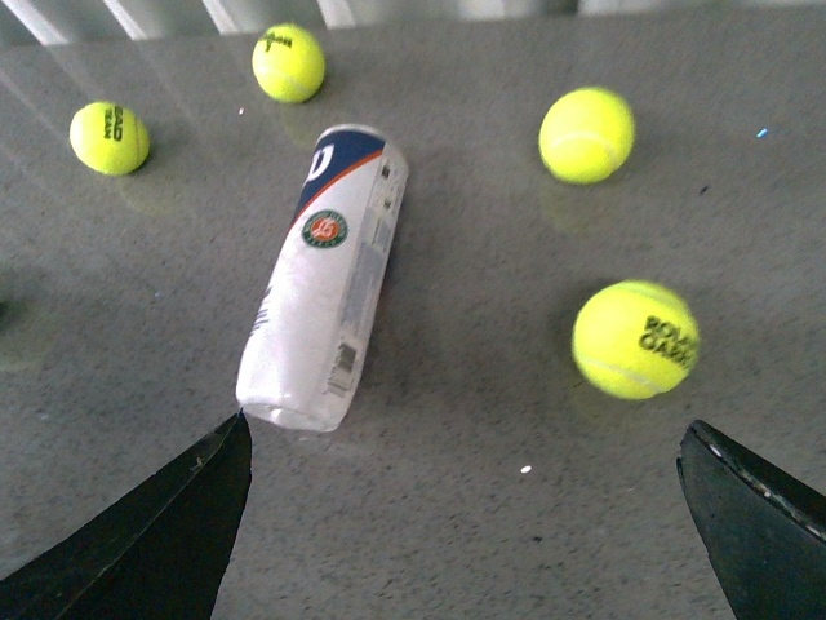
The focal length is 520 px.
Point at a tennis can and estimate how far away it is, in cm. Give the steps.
Pixel: (331, 282)
Endpoints: (276, 260), (380, 295)
Size in the image = √((380 - 276)² + (295 - 260)²) = 110 px
Actual size ≈ 7.2 cm
Depth = focal length × actual size / size in the image = 520 × 7.2 / 110 = 34.0 cm
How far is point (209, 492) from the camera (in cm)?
8.4
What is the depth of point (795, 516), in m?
0.072
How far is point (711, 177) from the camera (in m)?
0.384
